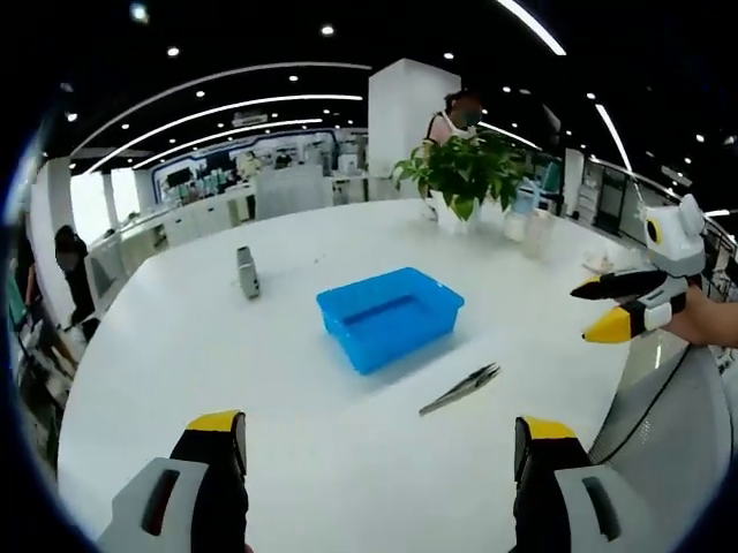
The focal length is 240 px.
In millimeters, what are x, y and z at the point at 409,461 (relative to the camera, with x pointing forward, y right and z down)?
(186, 25, 147)

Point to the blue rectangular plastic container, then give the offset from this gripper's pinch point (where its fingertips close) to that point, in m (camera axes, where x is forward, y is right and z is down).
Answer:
(398, 347), offset (0.165, 0.015, -0.003)

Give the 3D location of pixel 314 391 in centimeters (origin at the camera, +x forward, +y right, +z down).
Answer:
(25.3, -7.7, 10.3)

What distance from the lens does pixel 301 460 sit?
182 mm

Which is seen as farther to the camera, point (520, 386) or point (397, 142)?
point (397, 142)

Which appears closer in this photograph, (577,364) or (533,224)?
(577,364)

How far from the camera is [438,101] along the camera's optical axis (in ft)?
7.906

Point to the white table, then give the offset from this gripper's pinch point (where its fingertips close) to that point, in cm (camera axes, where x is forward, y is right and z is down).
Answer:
[290,381], offset (14.5, -11.2, 3.8)

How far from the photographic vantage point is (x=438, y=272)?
493mm

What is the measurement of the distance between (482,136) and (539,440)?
74.8 centimetres

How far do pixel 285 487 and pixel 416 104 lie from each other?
3.545 meters

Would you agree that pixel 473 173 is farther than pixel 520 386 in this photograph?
Yes

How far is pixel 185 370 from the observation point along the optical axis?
9.99 inches

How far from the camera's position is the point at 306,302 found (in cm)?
40.0

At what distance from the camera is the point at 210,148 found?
3.416 m

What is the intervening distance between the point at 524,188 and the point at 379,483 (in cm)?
82.4

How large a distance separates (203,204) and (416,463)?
2719 millimetres

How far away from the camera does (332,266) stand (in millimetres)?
513

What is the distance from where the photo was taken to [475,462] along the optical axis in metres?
0.179
